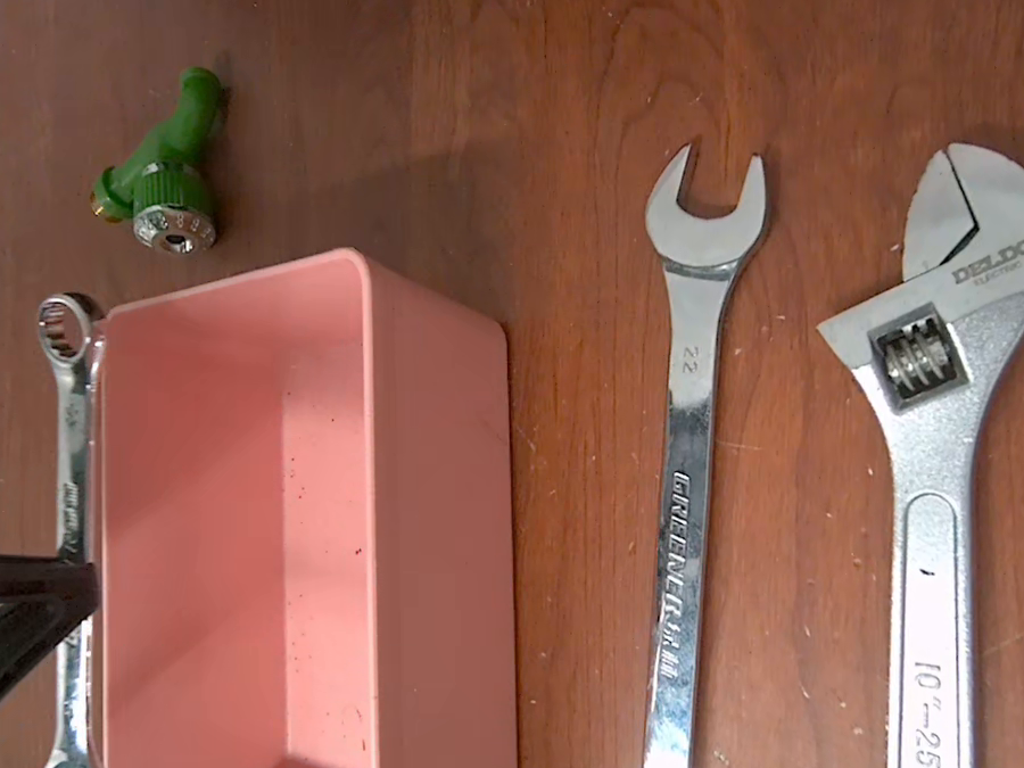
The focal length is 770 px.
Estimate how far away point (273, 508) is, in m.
0.367
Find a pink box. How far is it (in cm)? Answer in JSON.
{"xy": [308, 670], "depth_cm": 36.1}
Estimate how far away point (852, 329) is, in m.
0.222
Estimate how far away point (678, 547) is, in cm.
25.7
